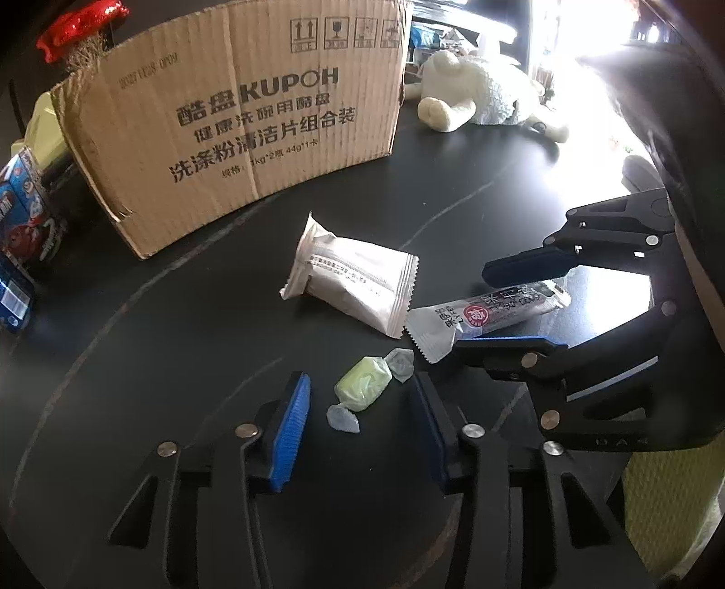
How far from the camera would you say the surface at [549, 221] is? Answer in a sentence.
The distance between the lens and the surface at [549, 221] is 213 mm.
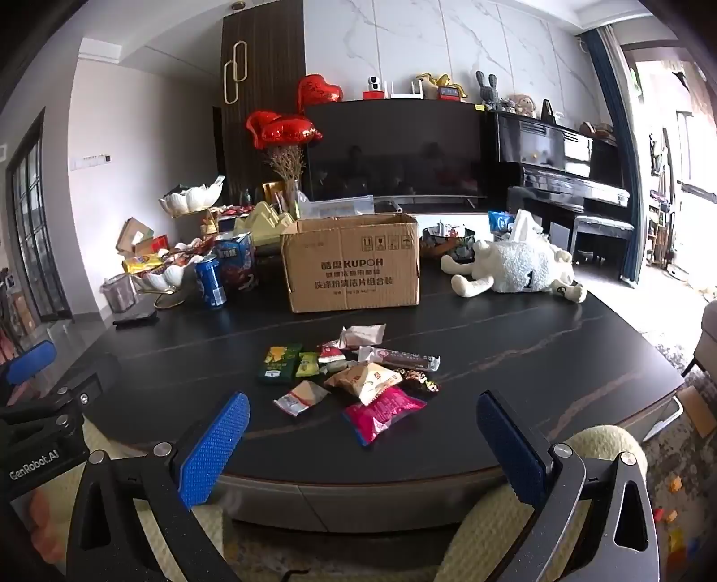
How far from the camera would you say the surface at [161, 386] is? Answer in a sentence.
The distance between the lens and the surface at [161, 386] is 336 mm.
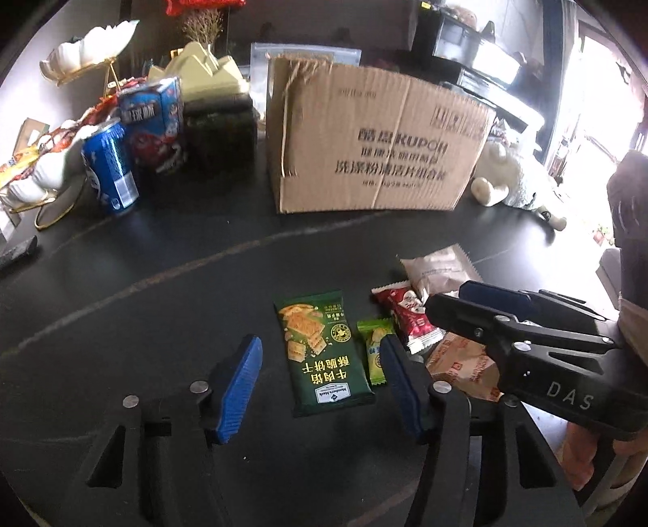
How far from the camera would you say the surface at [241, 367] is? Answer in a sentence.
The distance between the lens and the surface at [241, 367] is 88 mm.
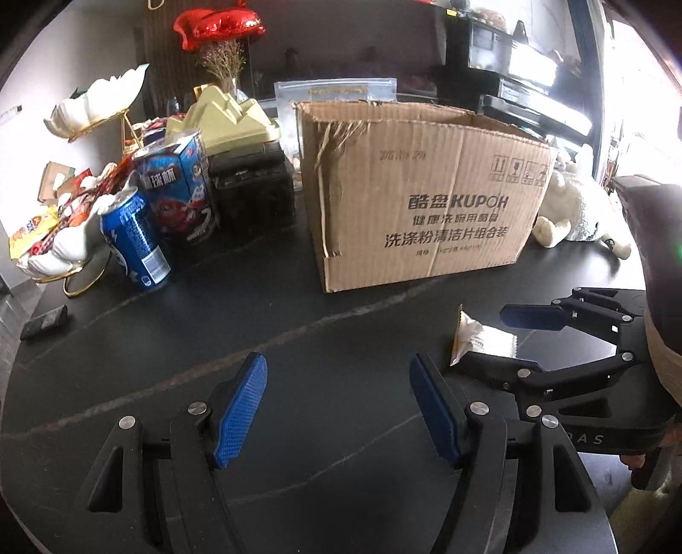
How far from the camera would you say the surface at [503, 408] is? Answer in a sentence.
The distance between the lens and the surface at [503, 408] is 161 mm.
